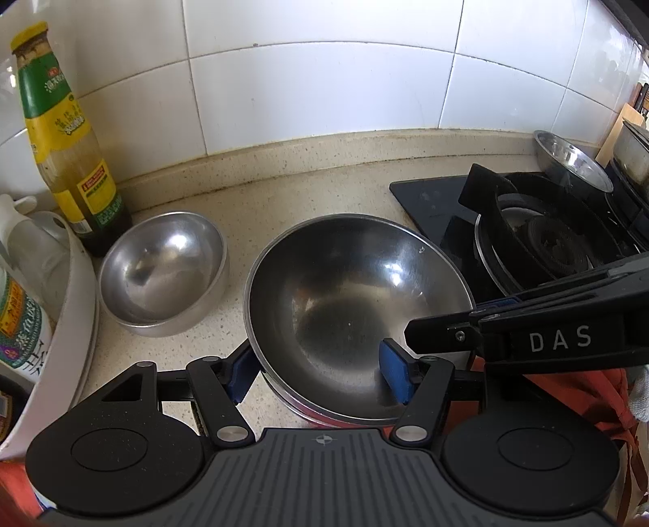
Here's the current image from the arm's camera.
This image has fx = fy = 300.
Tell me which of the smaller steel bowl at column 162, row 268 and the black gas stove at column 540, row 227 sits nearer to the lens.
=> smaller steel bowl
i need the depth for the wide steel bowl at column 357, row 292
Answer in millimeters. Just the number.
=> 178
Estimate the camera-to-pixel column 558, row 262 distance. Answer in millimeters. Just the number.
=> 258
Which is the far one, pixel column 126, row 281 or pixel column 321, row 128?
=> pixel column 321, row 128
